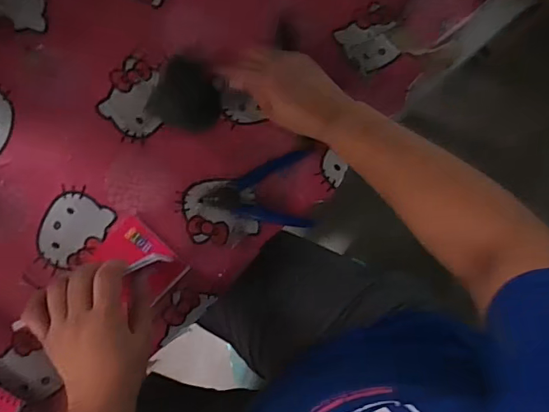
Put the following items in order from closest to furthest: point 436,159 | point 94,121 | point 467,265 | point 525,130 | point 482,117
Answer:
point 467,265
point 436,159
point 94,121
point 482,117
point 525,130

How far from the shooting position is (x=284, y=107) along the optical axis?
0.467 meters

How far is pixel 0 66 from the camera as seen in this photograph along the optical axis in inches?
20.09

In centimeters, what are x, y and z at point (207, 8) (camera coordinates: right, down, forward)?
(-7.2, -22.0, 52.4)

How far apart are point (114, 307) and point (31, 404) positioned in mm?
185

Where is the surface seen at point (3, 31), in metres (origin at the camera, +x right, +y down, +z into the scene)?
(-0.285, -0.184, 0.515)

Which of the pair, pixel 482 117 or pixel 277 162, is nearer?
pixel 277 162

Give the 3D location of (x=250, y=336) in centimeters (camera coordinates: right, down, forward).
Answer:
(-2.7, 15.5, 52.2)

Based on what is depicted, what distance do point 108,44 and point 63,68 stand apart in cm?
5.5

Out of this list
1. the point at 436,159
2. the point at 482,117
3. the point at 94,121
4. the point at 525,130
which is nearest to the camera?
the point at 436,159

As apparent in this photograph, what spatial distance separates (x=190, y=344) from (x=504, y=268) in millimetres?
1028

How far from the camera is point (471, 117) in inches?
49.63

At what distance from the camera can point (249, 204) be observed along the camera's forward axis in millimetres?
502

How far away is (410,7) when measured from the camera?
527 mm

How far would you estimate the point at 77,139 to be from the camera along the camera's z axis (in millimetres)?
507

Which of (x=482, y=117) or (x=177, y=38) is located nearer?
(x=177, y=38)

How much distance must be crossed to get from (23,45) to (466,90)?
108.7 cm

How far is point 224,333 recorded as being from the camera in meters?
0.543

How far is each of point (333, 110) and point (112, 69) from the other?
24.9 cm

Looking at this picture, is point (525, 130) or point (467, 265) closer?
point (467, 265)

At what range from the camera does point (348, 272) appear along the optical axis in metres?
0.559

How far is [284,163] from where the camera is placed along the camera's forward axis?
0.510m

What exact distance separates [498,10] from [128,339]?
544mm
